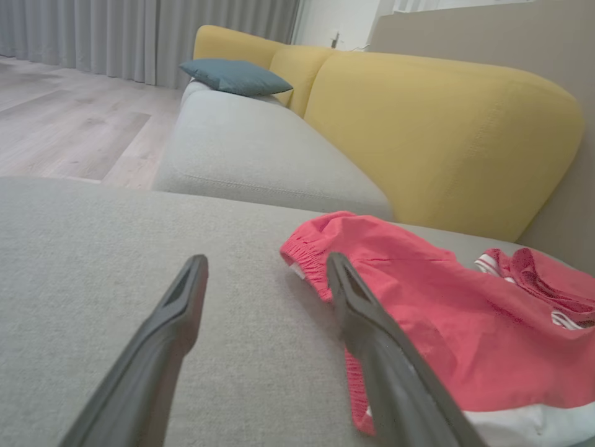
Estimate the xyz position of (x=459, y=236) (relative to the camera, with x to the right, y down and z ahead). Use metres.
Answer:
(0.299, 0.024, 0.591)

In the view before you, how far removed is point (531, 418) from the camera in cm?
22.5

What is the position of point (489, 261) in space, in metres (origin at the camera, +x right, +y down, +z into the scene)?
(0.259, 0.052, 0.431)

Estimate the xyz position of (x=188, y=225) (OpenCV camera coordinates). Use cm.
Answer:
(-13.1, 0.2, 35.2)

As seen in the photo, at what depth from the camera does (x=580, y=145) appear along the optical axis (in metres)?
0.753

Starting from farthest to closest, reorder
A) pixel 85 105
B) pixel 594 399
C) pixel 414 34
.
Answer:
1. pixel 85 105
2. pixel 414 34
3. pixel 594 399

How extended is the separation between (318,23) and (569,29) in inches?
89.43

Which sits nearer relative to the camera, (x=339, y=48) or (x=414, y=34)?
(x=414, y=34)

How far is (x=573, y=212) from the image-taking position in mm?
745

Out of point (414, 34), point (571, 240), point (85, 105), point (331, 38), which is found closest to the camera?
point (571, 240)

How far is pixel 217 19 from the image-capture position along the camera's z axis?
322.7 centimetres

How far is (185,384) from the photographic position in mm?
188

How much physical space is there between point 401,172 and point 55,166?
1292mm

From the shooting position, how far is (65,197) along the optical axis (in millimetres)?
342

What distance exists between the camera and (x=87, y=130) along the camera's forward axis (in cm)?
157.0

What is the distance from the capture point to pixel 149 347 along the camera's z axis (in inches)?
2.56

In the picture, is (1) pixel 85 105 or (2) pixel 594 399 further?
(1) pixel 85 105

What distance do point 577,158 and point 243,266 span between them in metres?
0.860

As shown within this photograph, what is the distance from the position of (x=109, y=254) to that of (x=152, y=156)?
1.379 meters

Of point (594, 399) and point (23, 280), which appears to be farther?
point (594, 399)

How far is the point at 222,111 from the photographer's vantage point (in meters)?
1.035

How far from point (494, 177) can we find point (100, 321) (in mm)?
773

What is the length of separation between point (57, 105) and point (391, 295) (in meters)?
2.396
